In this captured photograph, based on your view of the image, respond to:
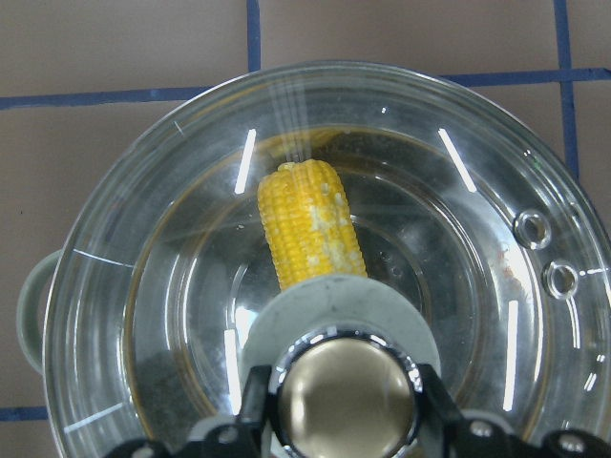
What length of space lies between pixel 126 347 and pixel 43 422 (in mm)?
181

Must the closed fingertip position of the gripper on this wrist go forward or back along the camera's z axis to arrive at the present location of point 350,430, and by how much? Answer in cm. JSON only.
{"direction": "back", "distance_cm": 2.8}

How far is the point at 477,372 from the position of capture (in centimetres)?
25.7

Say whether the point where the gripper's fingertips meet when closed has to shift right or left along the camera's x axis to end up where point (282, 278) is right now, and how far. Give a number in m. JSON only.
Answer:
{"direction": "left", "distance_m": 0.027}

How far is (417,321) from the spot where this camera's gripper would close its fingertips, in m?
0.039

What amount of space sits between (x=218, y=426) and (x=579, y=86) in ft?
1.178

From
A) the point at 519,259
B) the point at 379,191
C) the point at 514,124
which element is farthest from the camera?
the point at 379,191

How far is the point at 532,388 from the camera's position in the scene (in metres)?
0.215

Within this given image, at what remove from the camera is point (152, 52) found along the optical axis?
339mm

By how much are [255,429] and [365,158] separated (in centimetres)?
16.5

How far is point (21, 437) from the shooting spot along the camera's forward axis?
1.068ft

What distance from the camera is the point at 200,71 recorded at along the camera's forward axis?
33.9cm

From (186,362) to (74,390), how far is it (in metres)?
0.057

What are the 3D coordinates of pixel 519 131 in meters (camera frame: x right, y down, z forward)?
(0.091, -0.041, 0.192)

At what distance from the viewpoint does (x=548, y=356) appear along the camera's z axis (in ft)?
0.687

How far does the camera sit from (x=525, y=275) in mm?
218

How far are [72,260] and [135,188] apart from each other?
42 mm

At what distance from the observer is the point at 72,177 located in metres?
0.335

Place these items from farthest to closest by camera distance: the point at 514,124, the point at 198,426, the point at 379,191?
the point at 379,191 > the point at 514,124 > the point at 198,426

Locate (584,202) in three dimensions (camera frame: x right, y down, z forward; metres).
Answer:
(0.115, -0.010, 0.186)

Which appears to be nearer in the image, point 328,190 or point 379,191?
point 328,190

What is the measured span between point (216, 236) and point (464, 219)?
0.468ft

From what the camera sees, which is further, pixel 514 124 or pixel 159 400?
pixel 159 400

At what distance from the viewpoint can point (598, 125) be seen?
0.336 metres

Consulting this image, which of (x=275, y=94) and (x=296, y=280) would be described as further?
(x=296, y=280)

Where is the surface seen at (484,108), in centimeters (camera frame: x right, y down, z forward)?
(7.7, -5.2, 19.6)

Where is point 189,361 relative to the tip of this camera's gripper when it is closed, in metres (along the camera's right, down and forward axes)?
(-0.077, 0.013, 0.080)
